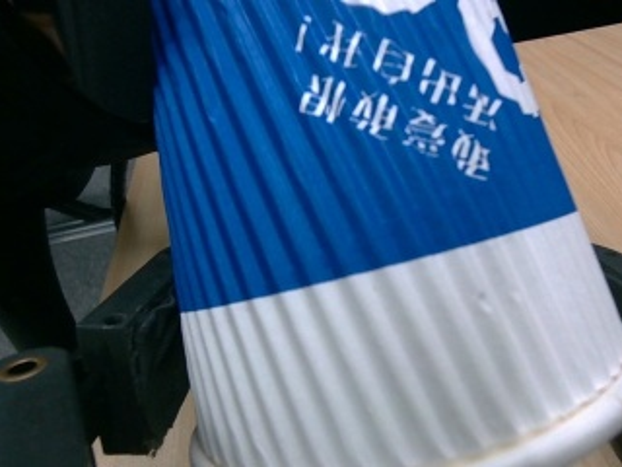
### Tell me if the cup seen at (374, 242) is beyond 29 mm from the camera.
Yes

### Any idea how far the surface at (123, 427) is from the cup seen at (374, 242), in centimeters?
Somewhere around 4.9 cm.

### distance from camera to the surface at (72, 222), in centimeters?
Roughly 132.1 cm from the viewpoint.

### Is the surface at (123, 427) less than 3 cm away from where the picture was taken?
No

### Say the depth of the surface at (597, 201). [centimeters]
It's 25.5 cm away.

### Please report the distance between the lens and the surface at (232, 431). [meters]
The depth is 0.062 m.

